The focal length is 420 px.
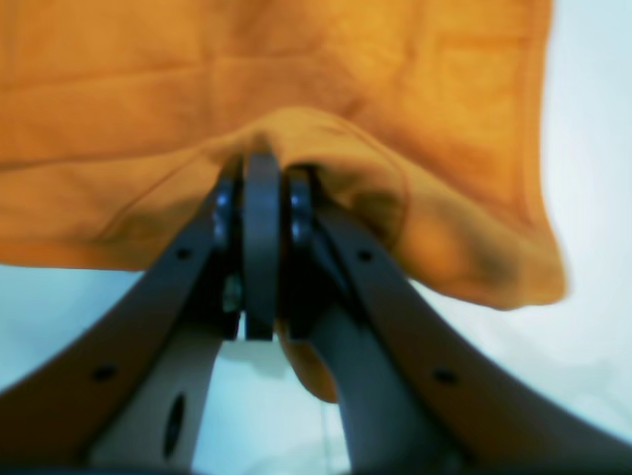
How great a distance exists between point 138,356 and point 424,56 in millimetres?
141

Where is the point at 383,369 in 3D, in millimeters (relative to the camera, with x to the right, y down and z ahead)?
(10, 20, 66)

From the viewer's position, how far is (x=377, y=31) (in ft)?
0.510

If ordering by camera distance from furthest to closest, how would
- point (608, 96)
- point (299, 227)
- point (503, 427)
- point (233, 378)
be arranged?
point (233, 378) > point (608, 96) > point (299, 227) > point (503, 427)

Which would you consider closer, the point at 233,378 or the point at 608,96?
the point at 608,96

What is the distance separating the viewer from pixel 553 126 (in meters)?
0.171

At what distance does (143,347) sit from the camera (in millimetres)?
61

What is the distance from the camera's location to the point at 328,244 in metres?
0.089

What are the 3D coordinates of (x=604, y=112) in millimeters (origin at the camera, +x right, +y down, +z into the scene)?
(107, -47, 167)

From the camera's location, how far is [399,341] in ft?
0.216

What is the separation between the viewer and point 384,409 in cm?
6.8

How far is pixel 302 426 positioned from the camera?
227 millimetres

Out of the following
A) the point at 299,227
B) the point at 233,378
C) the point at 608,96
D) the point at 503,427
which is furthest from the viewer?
the point at 233,378

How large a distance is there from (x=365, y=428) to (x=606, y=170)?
0.152 m

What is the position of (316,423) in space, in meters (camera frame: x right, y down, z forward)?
(0.000, 0.097, 0.224)

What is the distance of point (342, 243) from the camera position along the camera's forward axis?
87mm

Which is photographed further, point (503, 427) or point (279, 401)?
point (279, 401)

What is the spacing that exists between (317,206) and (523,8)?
0.404ft

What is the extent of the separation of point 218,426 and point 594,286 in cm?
19.7

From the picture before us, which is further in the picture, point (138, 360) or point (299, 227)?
point (299, 227)

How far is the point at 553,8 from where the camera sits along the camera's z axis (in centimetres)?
15.9

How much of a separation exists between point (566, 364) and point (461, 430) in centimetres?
17.0

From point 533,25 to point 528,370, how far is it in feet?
0.464
